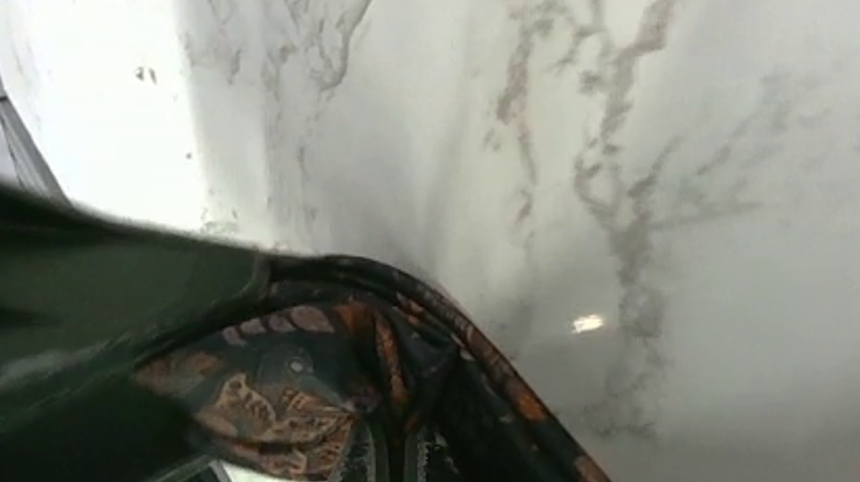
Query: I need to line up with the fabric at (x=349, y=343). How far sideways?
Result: left: 0.4 inches
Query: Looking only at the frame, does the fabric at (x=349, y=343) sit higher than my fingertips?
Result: yes
